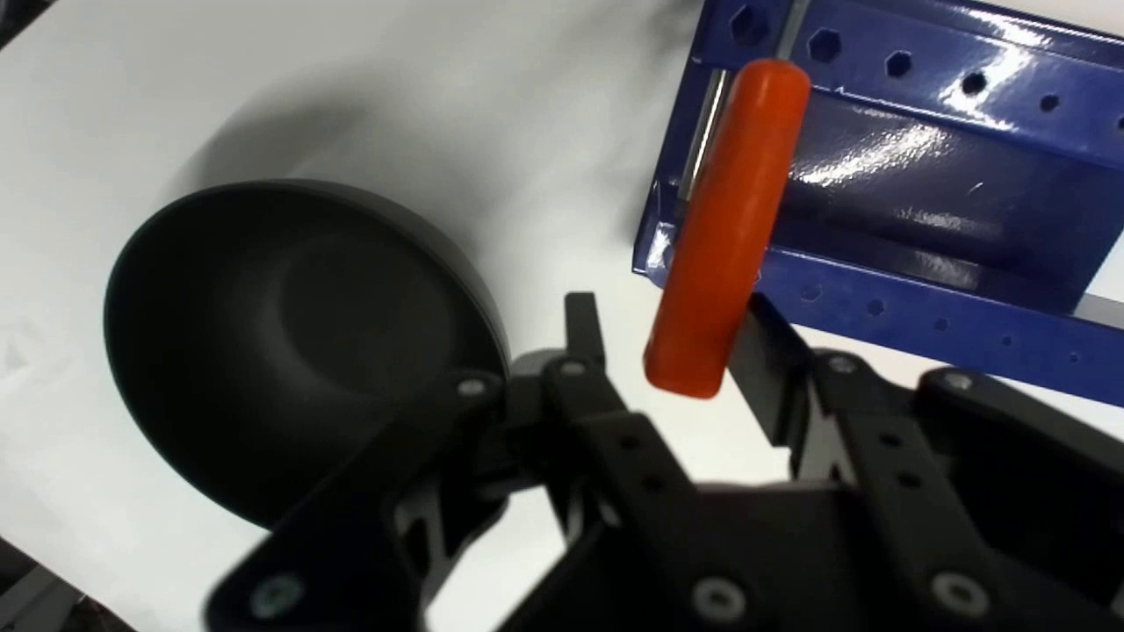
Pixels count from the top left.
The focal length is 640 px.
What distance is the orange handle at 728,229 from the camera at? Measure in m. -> 0.156 m.
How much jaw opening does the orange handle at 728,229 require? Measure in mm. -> 21 mm.
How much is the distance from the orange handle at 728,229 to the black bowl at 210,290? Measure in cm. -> 28.3 cm.
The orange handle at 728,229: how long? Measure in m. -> 0.086 m.
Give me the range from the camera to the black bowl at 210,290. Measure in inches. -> 13.0 in.
